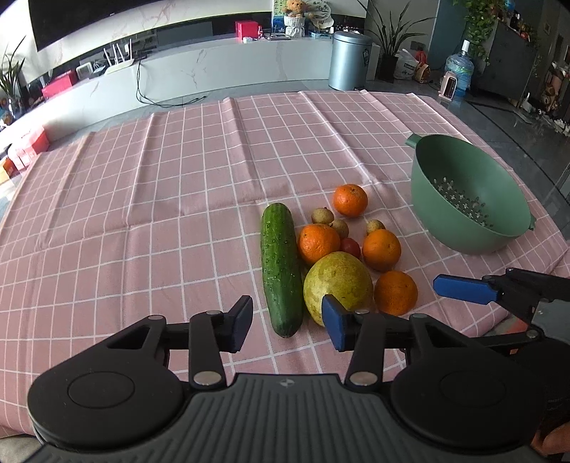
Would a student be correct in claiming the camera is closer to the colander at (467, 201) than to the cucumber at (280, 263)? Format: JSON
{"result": "no"}

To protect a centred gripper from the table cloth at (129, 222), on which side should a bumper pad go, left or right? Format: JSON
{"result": "left"}

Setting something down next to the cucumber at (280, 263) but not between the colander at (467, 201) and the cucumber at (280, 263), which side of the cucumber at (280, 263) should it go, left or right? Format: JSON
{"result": "left"}

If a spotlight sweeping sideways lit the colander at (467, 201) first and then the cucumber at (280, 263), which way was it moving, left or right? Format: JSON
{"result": "left"}

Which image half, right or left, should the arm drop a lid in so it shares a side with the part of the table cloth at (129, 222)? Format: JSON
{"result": "left"}

